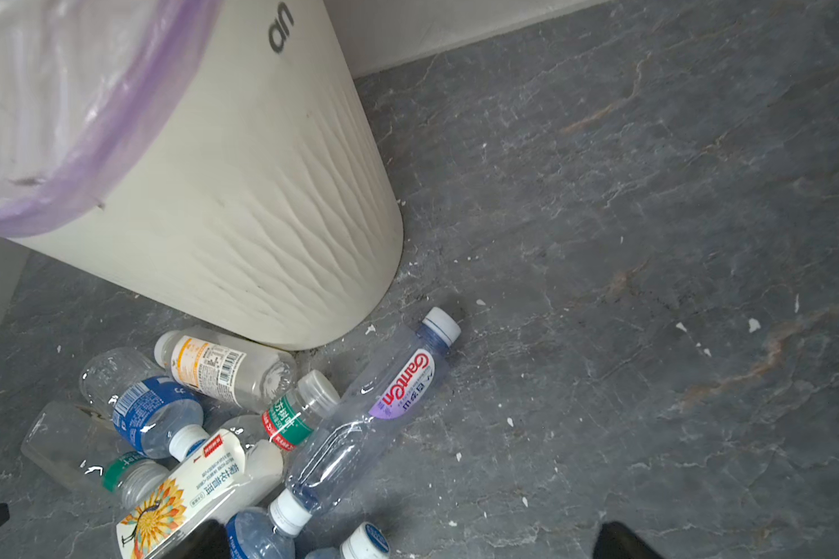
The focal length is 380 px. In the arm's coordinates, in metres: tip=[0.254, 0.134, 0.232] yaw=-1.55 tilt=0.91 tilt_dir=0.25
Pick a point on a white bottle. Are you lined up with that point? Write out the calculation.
White bottle: at (232, 369)
Spot straight below the gripper: (493, 506)
Error right in the picture ≈ -0.216 m
Error up in the picture ≈ 0.108 m
Picture right, in the arm's axes = (cos(yaw), sin(yaw)) = (cos(-1.55), sin(-1.55)) = (0.021, -1.000)
Picture up, in the arm's axes = (-sin(yaw), cos(yaw)) = (1.000, 0.021)
Move = error right * picture right + error up * picture up = -0.216 * (0.021, -1.000) + 0.108 * (1.000, 0.021) = (0.103, 0.218) m
Goal = tip + move = (0.254, 0.134) + (0.103, 0.218) = (0.357, 0.352) m
Length of the move = sqrt(0.103^2 + 0.218^2) = 0.241 m
Lined up (within 0.02 m)? 0.241 >= 0.02, so no
